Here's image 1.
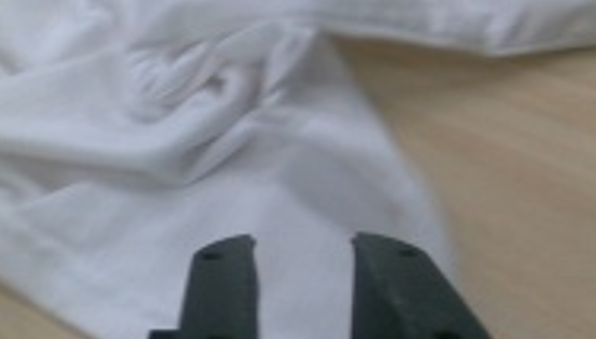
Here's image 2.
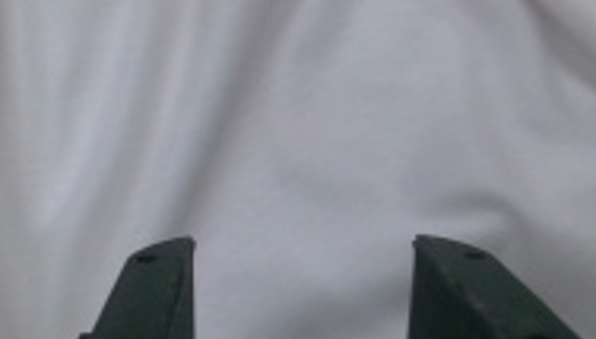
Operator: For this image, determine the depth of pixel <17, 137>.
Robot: 0.167 meters
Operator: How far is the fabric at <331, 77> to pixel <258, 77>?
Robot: 0.019 meters
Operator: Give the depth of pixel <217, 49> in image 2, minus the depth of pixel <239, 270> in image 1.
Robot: 0.089 meters
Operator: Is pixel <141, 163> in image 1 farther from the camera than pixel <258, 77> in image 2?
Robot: Yes
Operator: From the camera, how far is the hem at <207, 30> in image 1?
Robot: 0.246 meters
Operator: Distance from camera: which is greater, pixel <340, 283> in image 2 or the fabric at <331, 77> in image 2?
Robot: The fabric at <331, 77> in image 2
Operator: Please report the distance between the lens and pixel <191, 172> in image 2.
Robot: 0.165 meters
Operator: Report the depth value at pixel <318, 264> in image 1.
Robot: 0.189 meters
